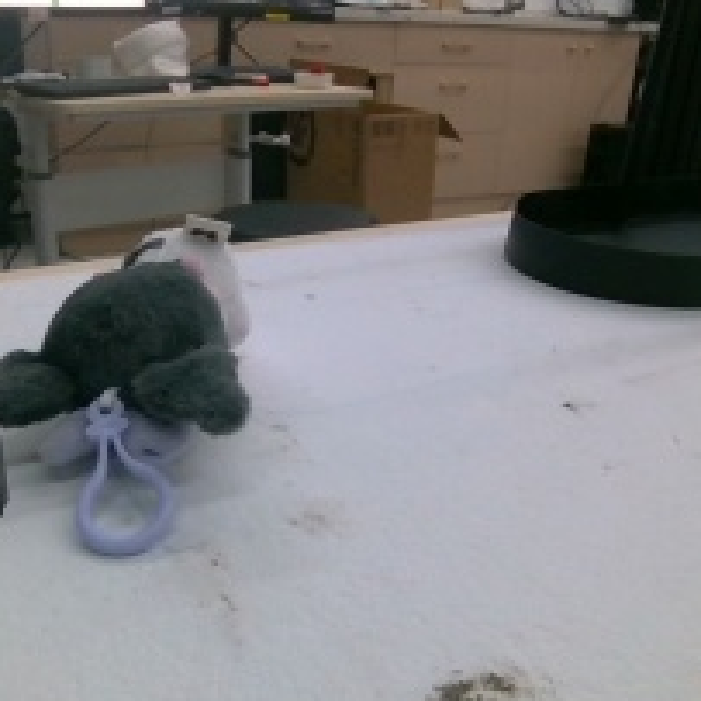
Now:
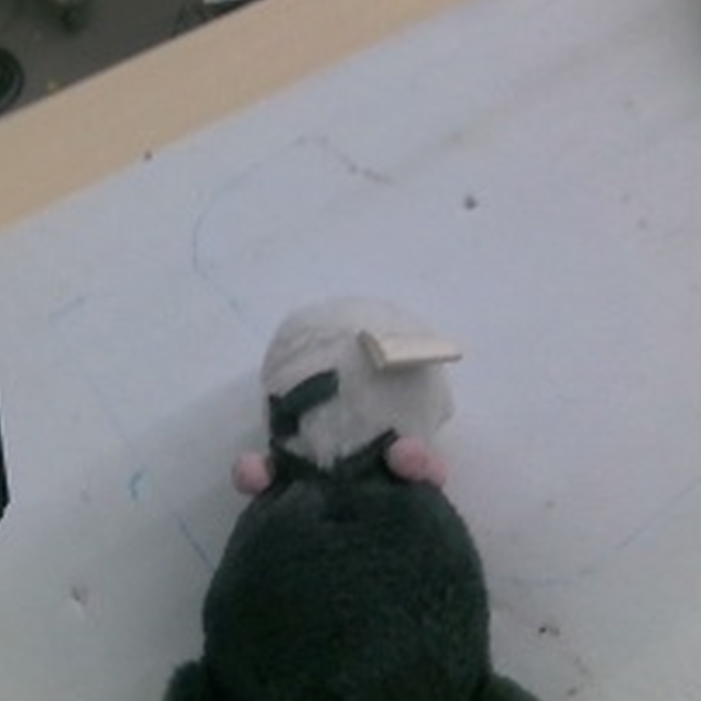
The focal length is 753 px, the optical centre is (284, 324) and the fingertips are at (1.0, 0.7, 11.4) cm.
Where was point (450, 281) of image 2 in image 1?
[283, 319]
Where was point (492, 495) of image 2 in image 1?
[267, 383]
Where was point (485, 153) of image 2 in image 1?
[330, 283]
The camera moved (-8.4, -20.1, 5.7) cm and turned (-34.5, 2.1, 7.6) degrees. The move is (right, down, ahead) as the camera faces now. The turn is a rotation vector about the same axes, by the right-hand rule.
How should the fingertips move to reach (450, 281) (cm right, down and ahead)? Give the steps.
Same point in image 1: (283, 319)
Lens distortion: small
Without the rotation = (283, 319) rotated by (34.5, -2.1, -7.6) degrees = (215, -197)
Parallax in y = -197 - 281 = -478 px
Pixels from centre = -197 - 324 = -521 px
Depth = (focal length * move down - pixels from centre * move ahead) / parallax = (753 * (-20.1) - (-521) * 5.7) / (-478) = (-15135.3 - (-2969.7)) / (-478) = -12165.6 / (-478) = 25.5 cm
Right of the camera = (x - centre x) * depth / focal length = (450 - 284) * 25.5 / 753 = 5.6 cm
Down from the camera = (y - centre y) * depth / focal length = (281 - 324) * 25.5 / 753 = -1.5 cm
Offset = (right, down, depth) - fingertips = (5.6, -1.5, 25.5) - (1.0, 0.7, 11.4) = (4.6, -2.2, 14.1) cm
Would closing now pinch that exact spot? no
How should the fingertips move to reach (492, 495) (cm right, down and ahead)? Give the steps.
Same point in image 1: (267, 383)
Lens distortion: small
Without the rotation = (267, 383) rotated by (34.5, -2.1, -7.6) degrees = (209, -105)
Parallax in y = -105 - 495 = -600 px
Pixels from centre = -105 - 324 = -429 px
Depth = (focal length * move down - pixels from centre * move ahead) / parallax = (753 * (-20.1) - (-429) * 5.7) / (-600) = (-15135.3 - (-2445.3)) / (-600) = -12690 / (-600) = 21.1 cm
Right of the camera = (x - centre x) * depth / focal length = (492 - 284) * 21.1 / 753 = 5.8 cm
Down from the camera = (y - centre y) * depth / focal length = (495 - 324) * 21.1 / 753 = 4.8 cm
Offset = (right, down, depth) - fingertips = (5.8, 4.8, 21.1) - (1.0, 0.7, 11.4) = (4.8, 4.1, 9.7) cm
Would closing now pinch that exact spot? no
